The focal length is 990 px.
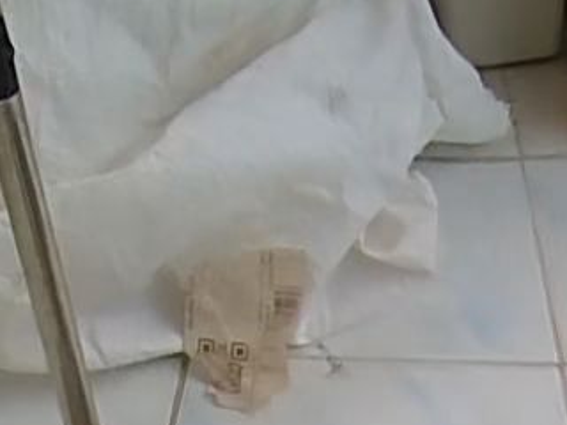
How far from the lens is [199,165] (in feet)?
2.25

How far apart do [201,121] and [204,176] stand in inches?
1.77

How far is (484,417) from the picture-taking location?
76.0cm

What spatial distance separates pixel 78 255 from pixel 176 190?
0.275ft

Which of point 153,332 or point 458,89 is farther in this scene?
point 458,89

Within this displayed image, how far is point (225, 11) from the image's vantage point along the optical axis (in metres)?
0.74

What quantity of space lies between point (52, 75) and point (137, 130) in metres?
0.08

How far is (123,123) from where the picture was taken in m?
0.73

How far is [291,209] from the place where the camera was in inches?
29.38

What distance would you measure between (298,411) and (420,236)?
0.18 metres

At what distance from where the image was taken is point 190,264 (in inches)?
29.50

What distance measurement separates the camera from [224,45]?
745 millimetres

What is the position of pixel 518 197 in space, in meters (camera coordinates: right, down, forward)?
(0.235, -0.015, 1.022)

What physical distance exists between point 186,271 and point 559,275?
0.37m

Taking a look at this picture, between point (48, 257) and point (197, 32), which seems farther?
point (197, 32)

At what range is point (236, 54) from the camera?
75.8 centimetres

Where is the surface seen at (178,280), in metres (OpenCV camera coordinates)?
(-0.081, 0.052, 0.757)

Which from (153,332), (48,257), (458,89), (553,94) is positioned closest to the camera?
(48,257)

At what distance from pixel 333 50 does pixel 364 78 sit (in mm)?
36

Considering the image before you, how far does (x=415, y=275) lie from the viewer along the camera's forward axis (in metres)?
0.83

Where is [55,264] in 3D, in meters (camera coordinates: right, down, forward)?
(-0.109, 0.025, 0.470)

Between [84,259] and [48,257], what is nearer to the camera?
[48,257]

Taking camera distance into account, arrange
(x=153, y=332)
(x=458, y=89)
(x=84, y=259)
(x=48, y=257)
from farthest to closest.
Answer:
(x=458, y=89), (x=153, y=332), (x=84, y=259), (x=48, y=257)
